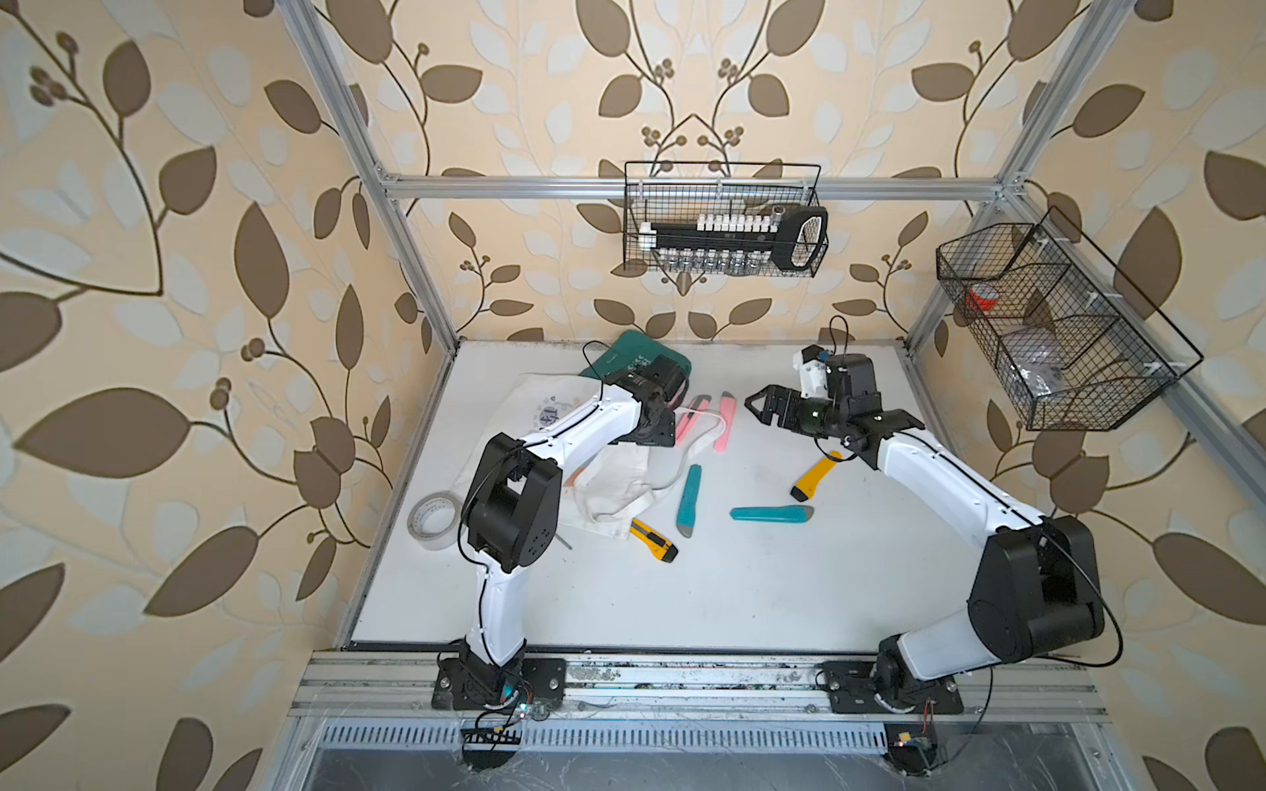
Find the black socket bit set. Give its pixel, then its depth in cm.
(794, 237), 85.1 cm
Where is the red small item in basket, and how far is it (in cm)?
(980, 295), 89.3 cm
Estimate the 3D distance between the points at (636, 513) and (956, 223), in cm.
88.3
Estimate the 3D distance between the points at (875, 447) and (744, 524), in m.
0.369
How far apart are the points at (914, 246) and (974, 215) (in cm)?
11.9
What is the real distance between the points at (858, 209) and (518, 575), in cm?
92.6
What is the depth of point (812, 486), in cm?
96.4
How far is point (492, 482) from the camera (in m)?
0.530
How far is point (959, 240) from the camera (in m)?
0.851
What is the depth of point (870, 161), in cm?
91.3
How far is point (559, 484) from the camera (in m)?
0.518
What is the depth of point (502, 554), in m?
0.535
